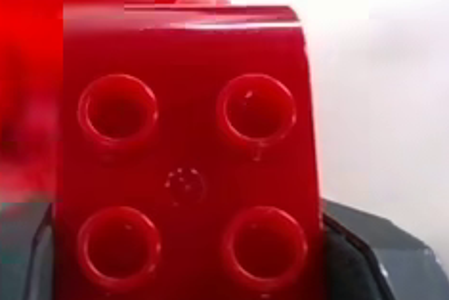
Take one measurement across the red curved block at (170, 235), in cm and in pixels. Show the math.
Physical size ≈ 2.9 cm
Edge pixels: (56, 235), (320, 235)
Apparent size = 320 - 56 = 264 px
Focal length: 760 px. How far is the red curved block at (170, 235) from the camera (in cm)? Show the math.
Depth = focal length × physical size / apparent size = 760 × 2.9 / 264 = 8.3 cm
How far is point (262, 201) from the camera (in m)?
0.084
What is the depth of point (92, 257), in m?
0.083
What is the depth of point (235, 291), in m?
0.081
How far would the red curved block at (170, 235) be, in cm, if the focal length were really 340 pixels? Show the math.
Depth = focal length × physical size / apparent size = 340 × 2.9 / 264 = 3.7 cm
